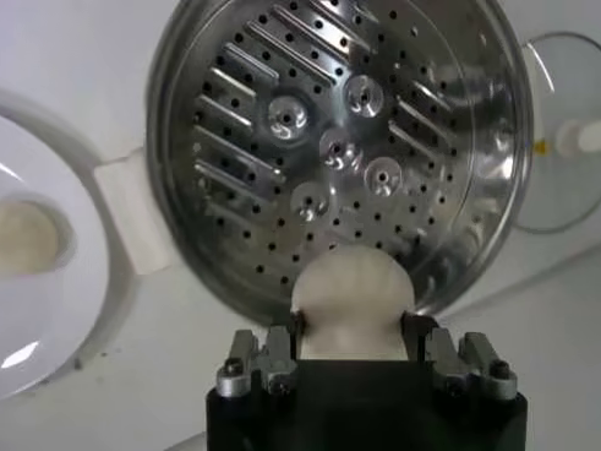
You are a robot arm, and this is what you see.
How far is it from pixel <573, 336> over to the steamer at <335, 135>? [inches] Number only.
15.9

Range to the steamer at <335, 135>? [inches] Number only.
14.0

How far does the camera sit from pixel <224, 335>? [inches] Number only.
20.6

Report the point-to-point distance between pixel <585, 335> and pixel <574, 405>. [inches] Number only.
4.8

Between pixel <574, 405> and pixel <149, 158>, which is nearer the lens?
pixel <149, 158>

For pixel <573, 336> and pixel <238, 294>, which is farther from the camera?
pixel <573, 336>

Report the depth value at pixel <585, 335>. [inches] Number only.
18.8

Distance, pixel <149, 158> to pixel <238, 294>? [inches] Number only.
4.4

